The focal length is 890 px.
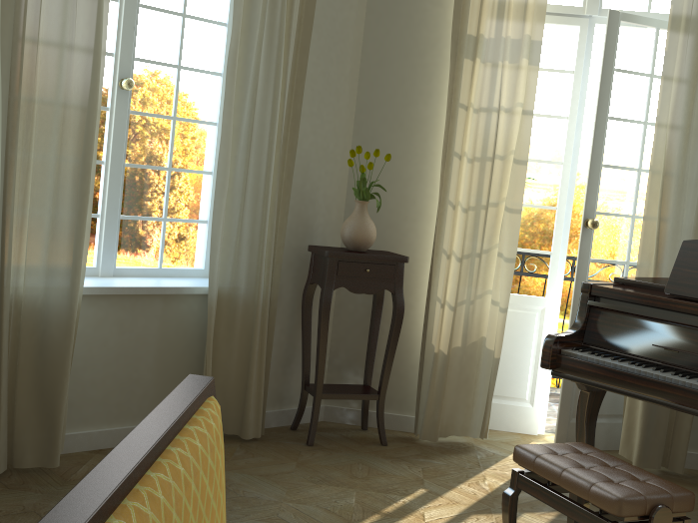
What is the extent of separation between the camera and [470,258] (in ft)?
17.5

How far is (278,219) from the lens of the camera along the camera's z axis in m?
5.01

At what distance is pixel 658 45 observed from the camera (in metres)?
5.51

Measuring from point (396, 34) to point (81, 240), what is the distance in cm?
241

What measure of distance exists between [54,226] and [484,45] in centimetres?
269

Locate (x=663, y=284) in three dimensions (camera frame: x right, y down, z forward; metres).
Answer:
(1.49, 0.11, 4.30)

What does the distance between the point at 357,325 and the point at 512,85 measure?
173 centimetres

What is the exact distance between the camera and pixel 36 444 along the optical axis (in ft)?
13.5

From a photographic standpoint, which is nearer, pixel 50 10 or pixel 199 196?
pixel 50 10

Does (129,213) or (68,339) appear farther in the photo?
(129,213)

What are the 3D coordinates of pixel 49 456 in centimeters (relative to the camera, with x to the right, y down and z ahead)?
(-141, 92, 412)

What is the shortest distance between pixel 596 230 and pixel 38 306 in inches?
130

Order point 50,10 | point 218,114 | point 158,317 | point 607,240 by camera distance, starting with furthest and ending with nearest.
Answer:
point 607,240
point 218,114
point 158,317
point 50,10

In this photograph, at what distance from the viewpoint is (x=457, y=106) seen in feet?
17.4

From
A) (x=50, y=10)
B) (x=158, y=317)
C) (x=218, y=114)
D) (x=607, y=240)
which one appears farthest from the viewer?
(x=607, y=240)

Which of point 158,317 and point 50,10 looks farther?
point 158,317

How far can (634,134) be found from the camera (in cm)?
553

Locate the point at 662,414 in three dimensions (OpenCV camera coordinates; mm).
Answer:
(1836, 898, 5346)

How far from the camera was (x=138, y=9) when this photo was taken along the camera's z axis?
4702 mm

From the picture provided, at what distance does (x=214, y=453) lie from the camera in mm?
1621

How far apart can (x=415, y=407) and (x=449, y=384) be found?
0.25 m

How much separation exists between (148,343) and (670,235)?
302 cm

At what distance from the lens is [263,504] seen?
409cm
